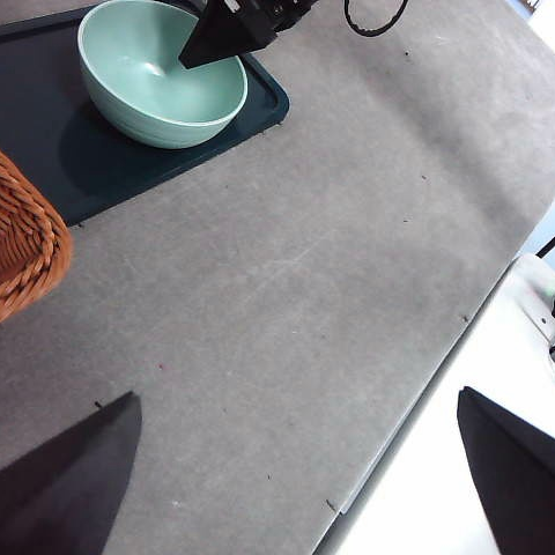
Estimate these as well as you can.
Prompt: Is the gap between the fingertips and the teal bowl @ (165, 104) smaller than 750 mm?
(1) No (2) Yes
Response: 2

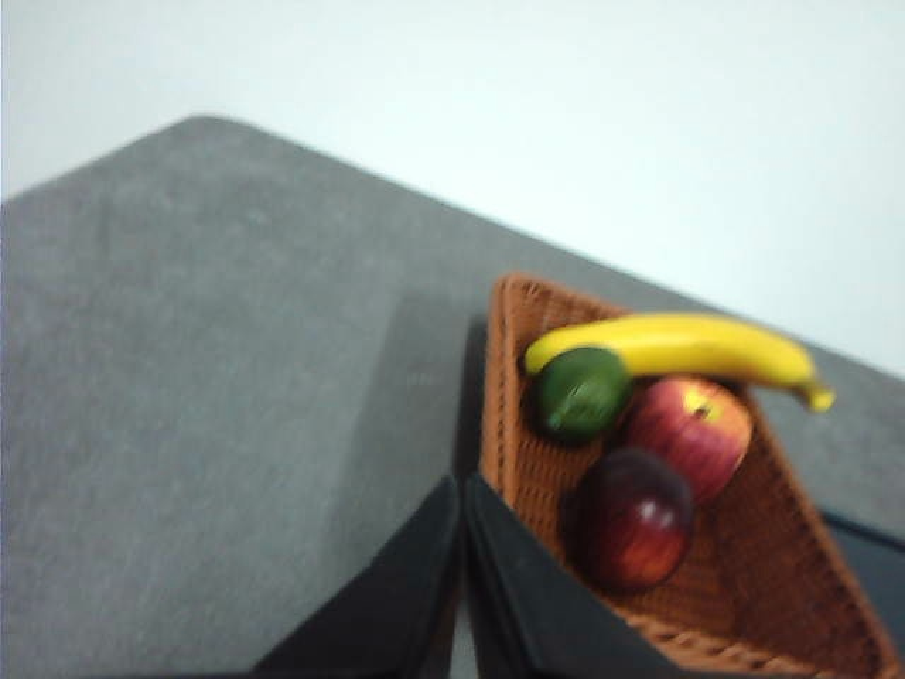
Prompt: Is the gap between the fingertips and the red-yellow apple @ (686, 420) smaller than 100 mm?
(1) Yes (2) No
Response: 2

